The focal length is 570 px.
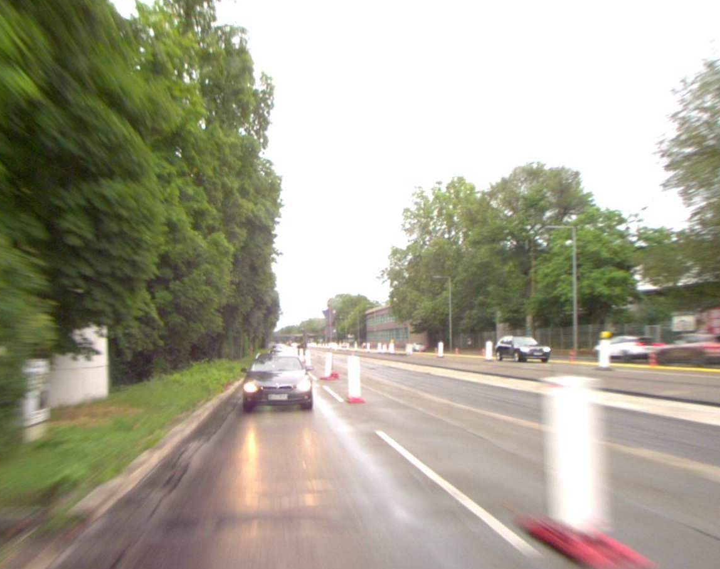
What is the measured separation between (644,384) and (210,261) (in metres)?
18.1

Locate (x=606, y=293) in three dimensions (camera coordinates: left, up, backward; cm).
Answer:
(-1827, -97, -4733)

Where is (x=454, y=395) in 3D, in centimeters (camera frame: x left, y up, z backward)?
(-298, -376, -1948)

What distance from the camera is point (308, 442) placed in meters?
10.6

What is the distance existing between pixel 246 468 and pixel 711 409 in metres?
10.8

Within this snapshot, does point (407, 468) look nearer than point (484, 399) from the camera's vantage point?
Yes

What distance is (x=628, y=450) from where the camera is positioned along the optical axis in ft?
31.5

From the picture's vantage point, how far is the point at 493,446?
9919mm

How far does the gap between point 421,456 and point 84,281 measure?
7197mm

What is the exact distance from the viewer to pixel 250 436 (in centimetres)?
1053

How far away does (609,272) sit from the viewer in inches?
1930

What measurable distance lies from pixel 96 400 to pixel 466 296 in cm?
7095

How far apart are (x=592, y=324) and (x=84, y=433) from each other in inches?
2030

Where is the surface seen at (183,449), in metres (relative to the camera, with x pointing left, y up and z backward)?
(3.07, -2.82, -9.20)

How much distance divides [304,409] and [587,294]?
3954cm

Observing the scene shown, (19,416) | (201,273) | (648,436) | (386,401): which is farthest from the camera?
(201,273)

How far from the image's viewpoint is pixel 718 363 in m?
26.6

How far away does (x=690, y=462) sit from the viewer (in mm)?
8578

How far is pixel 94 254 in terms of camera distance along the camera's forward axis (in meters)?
10.4

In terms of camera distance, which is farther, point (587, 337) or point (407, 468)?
point (587, 337)

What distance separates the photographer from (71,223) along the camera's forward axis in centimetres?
982

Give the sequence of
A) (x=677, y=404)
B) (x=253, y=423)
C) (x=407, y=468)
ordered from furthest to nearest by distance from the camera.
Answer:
1. (x=677, y=404)
2. (x=253, y=423)
3. (x=407, y=468)

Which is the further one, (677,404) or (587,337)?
(587,337)
